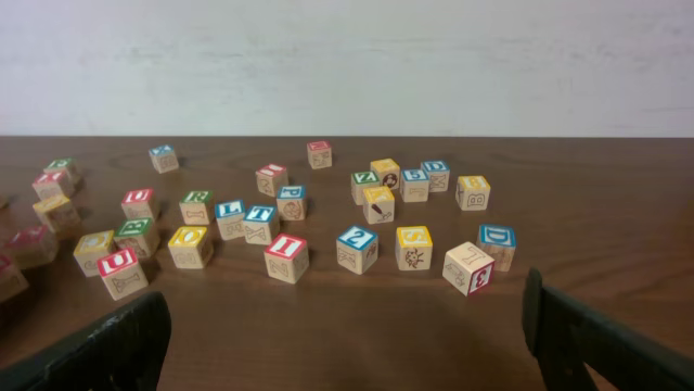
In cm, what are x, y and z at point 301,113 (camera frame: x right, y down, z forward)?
(-7.2, -13.9, 60.8)

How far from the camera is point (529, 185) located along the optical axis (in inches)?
18.11

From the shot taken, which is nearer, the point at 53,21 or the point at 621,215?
the point at 621,215

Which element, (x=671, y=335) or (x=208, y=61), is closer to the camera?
(x=671, y=335)

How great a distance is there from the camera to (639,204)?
41.3cm

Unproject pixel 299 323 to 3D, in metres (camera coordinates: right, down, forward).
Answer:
(-0.036, 0.106, 0.290)

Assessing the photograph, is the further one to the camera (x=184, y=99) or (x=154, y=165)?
(x=184, y=99)

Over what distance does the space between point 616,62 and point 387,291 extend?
0.511 meters

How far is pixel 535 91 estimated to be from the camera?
0.555 metres

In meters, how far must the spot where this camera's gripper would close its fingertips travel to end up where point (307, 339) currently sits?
0.200

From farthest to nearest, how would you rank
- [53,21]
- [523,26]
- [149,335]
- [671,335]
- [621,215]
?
[53,21]
[523,26]
[621,215]
[671,335]
[149,335]

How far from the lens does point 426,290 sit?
31.4 cm

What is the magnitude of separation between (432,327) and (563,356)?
8.21 inches

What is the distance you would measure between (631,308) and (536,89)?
37.6cm

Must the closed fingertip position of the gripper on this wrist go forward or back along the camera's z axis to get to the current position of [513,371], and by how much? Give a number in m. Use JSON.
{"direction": "forward", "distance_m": 0.151}

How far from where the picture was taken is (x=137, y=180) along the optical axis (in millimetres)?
509

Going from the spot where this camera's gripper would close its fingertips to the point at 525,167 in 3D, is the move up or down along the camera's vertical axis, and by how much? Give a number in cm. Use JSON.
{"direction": "up", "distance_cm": 7.3}

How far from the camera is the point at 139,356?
80mm

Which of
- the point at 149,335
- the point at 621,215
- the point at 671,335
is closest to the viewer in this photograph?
the point at 149,335

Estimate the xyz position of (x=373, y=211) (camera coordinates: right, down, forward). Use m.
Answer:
(0.033, 0.019, 0.391)

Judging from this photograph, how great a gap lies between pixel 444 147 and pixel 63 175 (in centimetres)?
55.2

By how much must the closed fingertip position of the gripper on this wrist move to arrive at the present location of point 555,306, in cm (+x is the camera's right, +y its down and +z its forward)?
(5.1, -0.8, -1.2)

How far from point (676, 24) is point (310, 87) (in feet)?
1.745

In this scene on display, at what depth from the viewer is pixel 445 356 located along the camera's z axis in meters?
0.259

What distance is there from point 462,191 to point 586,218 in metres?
0.140

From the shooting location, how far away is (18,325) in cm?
30.0

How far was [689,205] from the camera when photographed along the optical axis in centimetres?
40.7
